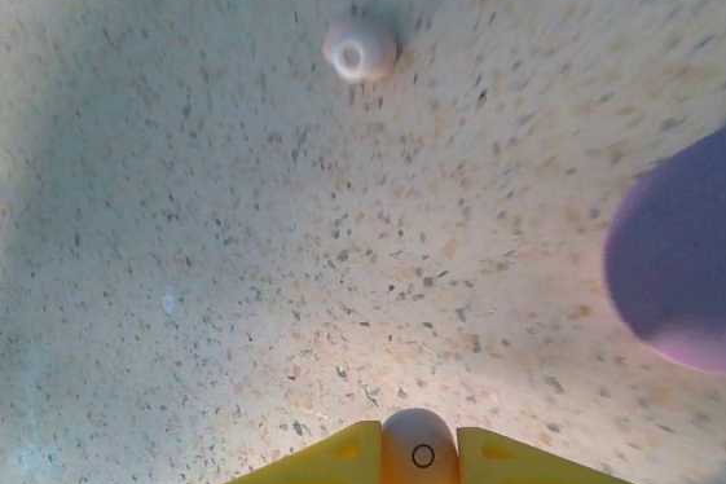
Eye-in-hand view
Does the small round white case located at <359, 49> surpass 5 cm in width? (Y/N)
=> N
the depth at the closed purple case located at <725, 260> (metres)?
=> 0.083 m
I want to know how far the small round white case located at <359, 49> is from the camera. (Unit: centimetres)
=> 12.3 cm
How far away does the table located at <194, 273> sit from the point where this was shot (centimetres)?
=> 18.2 cm
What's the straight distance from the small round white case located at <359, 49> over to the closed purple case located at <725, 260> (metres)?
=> 0.092 m
